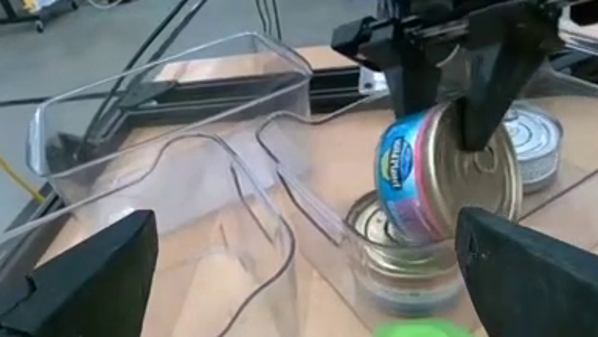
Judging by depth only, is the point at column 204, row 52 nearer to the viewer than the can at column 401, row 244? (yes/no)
no
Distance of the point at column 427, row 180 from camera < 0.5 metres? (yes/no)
yes
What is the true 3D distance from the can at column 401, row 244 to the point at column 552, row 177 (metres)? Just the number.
0.172
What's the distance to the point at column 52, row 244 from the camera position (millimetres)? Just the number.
452
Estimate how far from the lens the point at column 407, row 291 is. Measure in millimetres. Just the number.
319
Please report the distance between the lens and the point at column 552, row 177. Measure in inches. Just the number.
16.0
